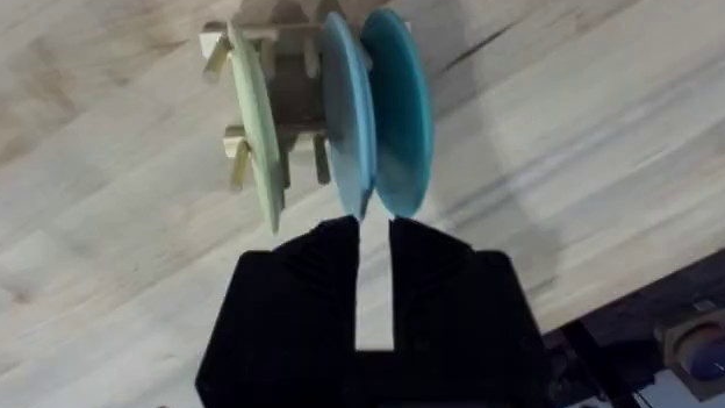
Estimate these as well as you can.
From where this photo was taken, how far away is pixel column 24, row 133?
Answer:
From the viewpoint of this photo, pixel column 24, row 133 is 0.279 m away.
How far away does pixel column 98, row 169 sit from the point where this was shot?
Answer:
Measured from the camera, pixel column 98, row 169 is 0.300 m away.
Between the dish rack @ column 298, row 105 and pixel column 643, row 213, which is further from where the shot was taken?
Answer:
Of pixel column 643, row 213 and the dish rack @ column 298, row 105, the one sitting further away is pixel column 643, row 213.
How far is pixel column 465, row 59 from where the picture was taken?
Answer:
From the lens, pixel column 465, row 59 is about 0.292 m away.
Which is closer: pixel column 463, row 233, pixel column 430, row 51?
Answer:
Comparing pixel column 463, row 233 with pixel column 430, row 51, the nearer to the camera is pixel column 430, row 51.
